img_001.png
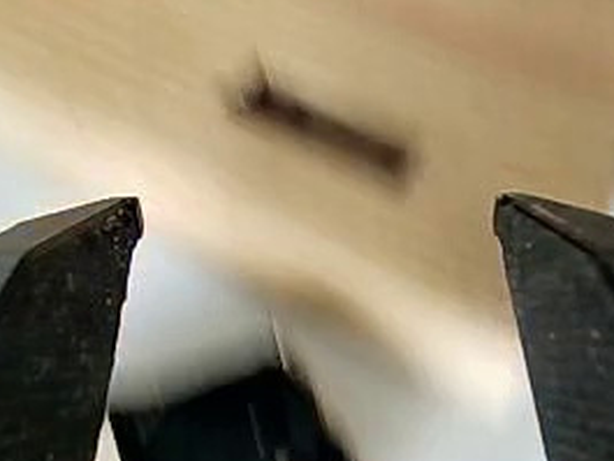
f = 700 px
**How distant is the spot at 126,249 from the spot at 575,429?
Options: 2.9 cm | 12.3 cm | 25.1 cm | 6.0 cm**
6.0 cm

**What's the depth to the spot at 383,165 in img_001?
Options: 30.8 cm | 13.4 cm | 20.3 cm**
13.4 cm

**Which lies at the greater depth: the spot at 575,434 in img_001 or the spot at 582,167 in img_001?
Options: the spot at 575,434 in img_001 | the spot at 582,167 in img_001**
the spot at 582,167 in img_001

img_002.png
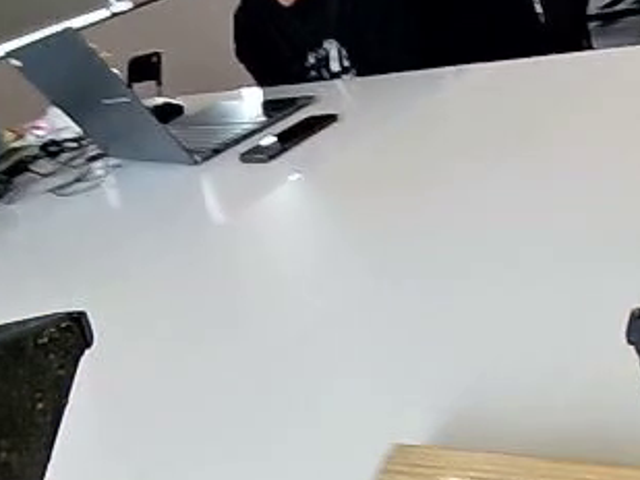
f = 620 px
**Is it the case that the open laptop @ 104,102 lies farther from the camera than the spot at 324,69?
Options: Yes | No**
No

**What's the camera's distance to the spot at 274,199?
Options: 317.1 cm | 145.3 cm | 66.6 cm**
66.6 cm

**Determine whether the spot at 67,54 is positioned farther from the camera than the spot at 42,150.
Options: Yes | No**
No

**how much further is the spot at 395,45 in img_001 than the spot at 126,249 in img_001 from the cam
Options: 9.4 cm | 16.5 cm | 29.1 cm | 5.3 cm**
5.3 cm

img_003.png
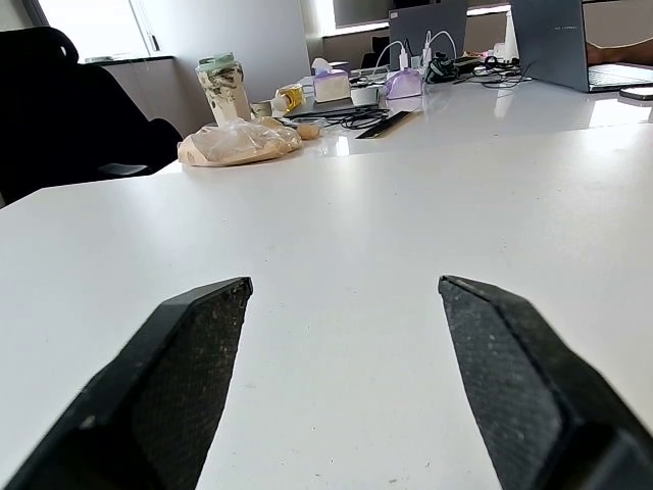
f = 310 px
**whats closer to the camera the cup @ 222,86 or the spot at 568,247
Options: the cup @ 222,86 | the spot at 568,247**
the spot at 568,247

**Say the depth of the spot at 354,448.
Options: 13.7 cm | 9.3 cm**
13.7 cm

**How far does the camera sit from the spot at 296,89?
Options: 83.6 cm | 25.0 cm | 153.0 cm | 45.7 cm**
83.6 cm

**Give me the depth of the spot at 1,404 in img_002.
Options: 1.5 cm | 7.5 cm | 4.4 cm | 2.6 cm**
7.5 cm

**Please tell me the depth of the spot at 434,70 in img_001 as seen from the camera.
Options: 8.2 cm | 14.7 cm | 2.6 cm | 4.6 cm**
14.7 cm

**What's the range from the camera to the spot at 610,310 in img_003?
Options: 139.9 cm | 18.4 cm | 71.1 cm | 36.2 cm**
18.4 cm

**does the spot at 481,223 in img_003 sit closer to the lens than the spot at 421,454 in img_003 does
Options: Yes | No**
No

